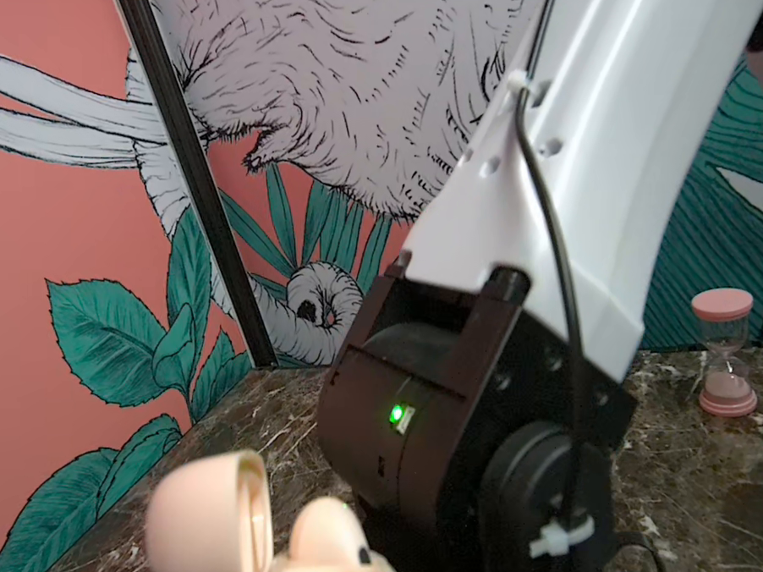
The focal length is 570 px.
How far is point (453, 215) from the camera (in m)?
0.17
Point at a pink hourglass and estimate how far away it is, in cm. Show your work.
Pixel: (726, 303)
Endpoints: (721, 288), (727, 416)
Size in pixels = √((727 - 721)² + (416 - 288)²) = 128 px
Real size ≈ 11.1 cm
Distance from the camera = focal length × real size / size in pixels = 570 × 11.1 / 128 = 49.4 cm
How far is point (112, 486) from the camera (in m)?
0.78
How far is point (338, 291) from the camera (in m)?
0.91
